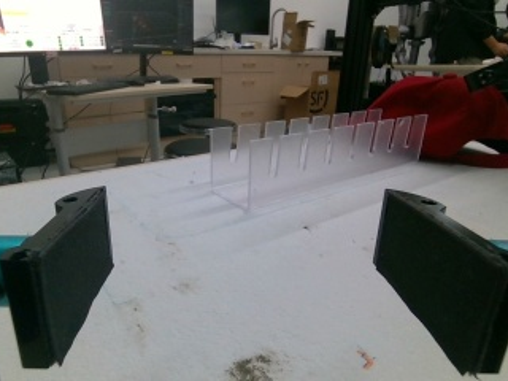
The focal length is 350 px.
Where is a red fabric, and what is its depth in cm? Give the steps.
Pixel: (470, 116)
Edge pixels: (442, 159), (455, 74)
Size in pixels = √((455 - 442)² + (159 - 74)²) = 86 px
Actual size ≈ 11.8 cm
Depth = focal length · actual size / size in pixels = 350 · 11.8 / 86 = 48.0 cm
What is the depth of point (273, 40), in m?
3.389
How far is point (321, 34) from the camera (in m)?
3.586
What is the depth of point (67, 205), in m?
0.089
